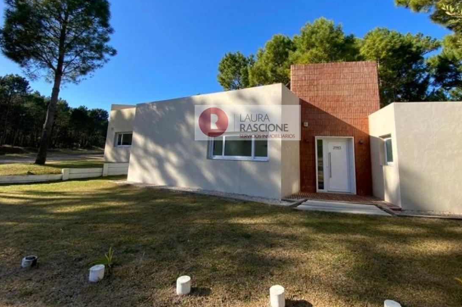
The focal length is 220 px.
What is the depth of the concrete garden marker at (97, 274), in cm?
294.5
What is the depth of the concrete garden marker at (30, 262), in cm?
328.1
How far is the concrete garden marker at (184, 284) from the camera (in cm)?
268.6
